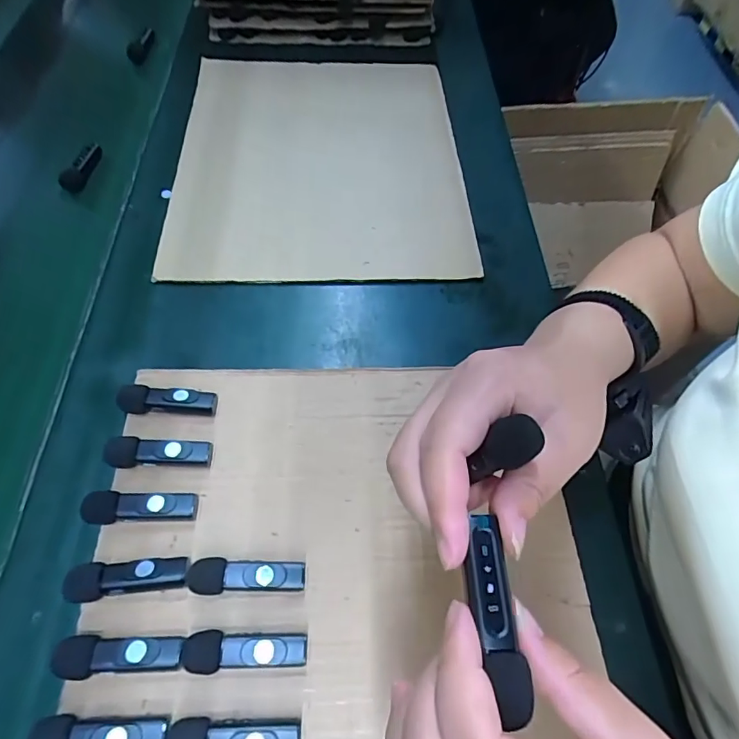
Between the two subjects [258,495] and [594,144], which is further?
[594,144]

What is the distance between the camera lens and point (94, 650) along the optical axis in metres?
0.257

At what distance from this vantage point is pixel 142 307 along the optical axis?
40.3 cm

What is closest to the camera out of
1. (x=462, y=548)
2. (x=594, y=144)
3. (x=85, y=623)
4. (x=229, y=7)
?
(x=462, y=548)

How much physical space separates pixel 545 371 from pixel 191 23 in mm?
655

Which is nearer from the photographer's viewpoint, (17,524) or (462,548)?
(462,548)

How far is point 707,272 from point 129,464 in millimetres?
417

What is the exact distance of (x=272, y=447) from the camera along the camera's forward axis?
0.326m

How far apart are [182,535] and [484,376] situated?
0.214 metres

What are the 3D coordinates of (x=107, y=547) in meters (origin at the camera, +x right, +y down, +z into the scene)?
(-0.156, 0.106, 0.288)

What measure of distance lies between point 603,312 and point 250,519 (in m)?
0.250

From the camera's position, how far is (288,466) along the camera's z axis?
321 millimetres

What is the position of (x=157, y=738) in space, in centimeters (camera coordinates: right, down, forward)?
(-10.5, 18.2, 24.2)

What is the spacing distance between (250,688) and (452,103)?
62.9 centimetres

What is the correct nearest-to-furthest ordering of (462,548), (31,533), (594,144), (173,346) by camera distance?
(462,548) < (31,533) < (173,346) < (594,144)

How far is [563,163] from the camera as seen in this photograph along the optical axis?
734mm

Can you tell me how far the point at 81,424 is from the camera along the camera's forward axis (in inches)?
13.69

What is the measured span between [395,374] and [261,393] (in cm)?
9.9

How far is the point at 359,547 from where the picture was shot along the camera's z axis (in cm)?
29.8

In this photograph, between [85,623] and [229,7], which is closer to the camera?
[85,623]

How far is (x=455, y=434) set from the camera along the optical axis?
0.185m

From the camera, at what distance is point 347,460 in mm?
327

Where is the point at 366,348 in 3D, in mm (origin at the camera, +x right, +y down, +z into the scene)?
(-2, -18, 396)
